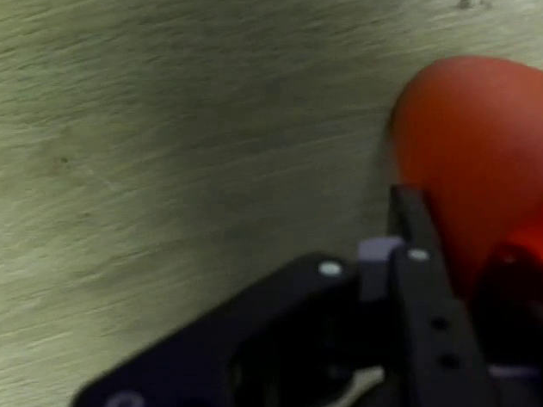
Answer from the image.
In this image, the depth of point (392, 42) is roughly 0.244 metres.
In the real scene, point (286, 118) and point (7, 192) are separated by 0.122 metres, point to point.
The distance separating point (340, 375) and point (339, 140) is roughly 0.148 metres.
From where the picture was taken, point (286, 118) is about 0.257 metres away.
